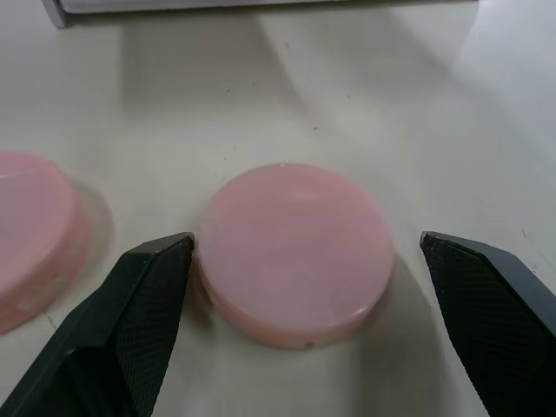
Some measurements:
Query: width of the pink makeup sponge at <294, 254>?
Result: 5.3 centimetres
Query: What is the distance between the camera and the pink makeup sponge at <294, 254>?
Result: 8.9 centimetres
